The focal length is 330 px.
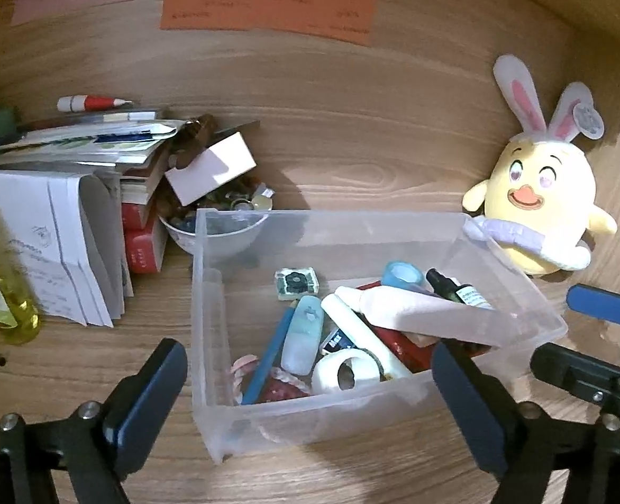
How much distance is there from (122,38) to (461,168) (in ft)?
1.421

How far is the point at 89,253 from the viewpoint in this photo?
0.583ft

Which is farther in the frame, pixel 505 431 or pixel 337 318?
pixel 337 318

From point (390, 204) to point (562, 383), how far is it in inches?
12.90

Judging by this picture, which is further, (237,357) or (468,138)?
(468,138)

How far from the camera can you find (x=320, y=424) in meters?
0.155

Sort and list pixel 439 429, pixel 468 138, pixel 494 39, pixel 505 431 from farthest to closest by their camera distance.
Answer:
pixel 468 138 > pixel 494 39 > pixel 439 429 > pixel 505 431

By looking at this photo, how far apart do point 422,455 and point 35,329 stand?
319 mm

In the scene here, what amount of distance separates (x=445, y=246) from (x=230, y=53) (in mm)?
291

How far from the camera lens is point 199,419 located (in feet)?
0.378

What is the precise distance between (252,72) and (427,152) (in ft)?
0.753

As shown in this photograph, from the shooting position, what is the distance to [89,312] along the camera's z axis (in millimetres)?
210

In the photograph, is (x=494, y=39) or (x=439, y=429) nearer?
(x=439, y=429)

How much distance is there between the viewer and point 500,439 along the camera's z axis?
60 mm

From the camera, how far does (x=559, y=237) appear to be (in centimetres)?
28.7

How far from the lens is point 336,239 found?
28.1 centimetres

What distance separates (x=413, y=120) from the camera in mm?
346

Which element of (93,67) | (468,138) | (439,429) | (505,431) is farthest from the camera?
(468,138)

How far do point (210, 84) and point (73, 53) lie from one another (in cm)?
15.5

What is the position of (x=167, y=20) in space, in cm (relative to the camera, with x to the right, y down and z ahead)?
(-13.2, -21.6, 22.6)

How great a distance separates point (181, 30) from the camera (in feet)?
0.774

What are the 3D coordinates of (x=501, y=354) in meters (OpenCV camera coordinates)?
(0.115, 0.062, 0.164)

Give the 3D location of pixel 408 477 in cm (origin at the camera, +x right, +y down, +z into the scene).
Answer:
(6.4, 14.5, 16.6)
